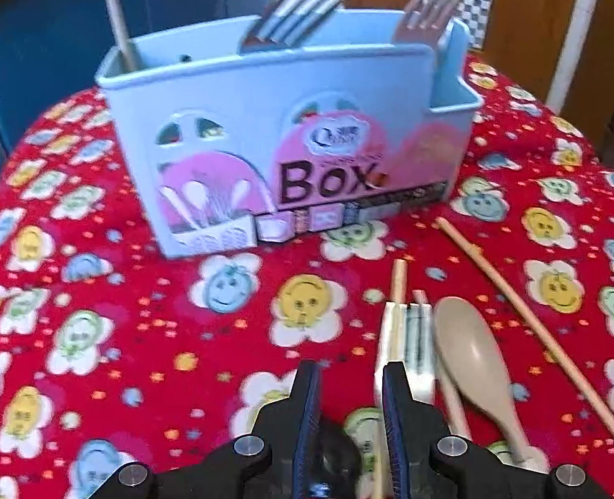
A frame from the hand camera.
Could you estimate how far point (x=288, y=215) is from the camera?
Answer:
Close to 0.205 m.
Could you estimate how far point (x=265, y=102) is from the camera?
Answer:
Close to 0.153 m.
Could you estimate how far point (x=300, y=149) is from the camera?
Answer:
Close to 0.174 m.
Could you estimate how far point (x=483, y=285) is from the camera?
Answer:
Close to 0.186 m.
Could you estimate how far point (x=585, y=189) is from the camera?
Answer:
Close to 0.238 m.
